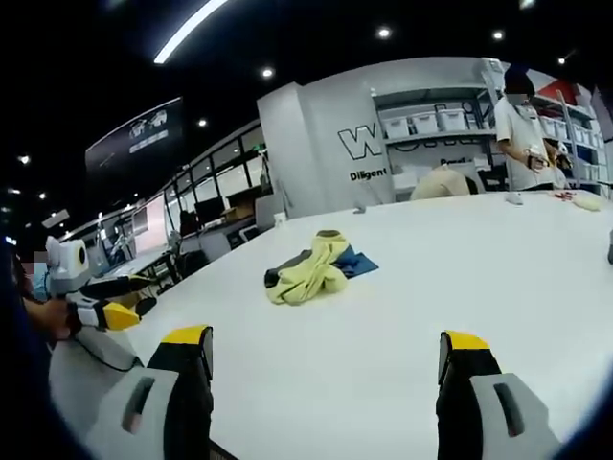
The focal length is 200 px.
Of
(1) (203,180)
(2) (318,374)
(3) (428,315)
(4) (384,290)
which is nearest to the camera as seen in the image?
(2) (318,374)

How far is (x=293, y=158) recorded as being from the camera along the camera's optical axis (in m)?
2.694

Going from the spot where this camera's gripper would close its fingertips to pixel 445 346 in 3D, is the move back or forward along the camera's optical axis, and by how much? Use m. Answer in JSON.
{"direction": "back", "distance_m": 0.048}

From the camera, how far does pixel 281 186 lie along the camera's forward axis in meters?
2.788

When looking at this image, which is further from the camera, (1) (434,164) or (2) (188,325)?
(1) (434,164)

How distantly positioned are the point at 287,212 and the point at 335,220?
2.038 m

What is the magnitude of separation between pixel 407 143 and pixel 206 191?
4.598 m

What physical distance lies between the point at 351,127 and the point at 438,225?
2.477 metres

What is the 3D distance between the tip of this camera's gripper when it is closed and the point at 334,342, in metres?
0.152

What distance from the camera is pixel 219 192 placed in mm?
4318

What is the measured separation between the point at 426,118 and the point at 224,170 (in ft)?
13.492

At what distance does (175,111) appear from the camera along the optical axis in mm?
579

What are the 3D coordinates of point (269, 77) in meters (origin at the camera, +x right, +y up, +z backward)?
(-0.695, 2.315, -2.117)

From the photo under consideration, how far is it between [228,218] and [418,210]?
2293mm

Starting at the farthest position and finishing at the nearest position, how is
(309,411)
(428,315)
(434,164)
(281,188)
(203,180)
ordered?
1. (203,180)
2. (281,188)
3. (434,164)
4. (428,315)
5. (309,411)

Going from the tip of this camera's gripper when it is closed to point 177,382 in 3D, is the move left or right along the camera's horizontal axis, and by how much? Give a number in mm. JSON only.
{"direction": "left", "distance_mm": 63}

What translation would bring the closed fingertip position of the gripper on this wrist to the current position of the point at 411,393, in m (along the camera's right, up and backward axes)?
(0.083, -0.100, -0.017)

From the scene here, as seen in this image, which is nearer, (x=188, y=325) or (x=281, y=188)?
(x=188, y=325)

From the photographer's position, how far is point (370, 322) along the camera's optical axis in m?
0.274

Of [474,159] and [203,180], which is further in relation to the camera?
[203,180]

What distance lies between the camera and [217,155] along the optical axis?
13.206ft

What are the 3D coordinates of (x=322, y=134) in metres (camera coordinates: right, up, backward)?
(0.055, 1.550, -2.689)

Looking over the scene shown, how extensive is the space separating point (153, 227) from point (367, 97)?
2905 millimetres

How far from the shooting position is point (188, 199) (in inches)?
190.15

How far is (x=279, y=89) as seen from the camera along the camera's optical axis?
2403 millimetres

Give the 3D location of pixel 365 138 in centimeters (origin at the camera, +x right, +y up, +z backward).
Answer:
(65.1, 141.3, -251.0)

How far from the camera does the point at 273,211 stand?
2.540 metres
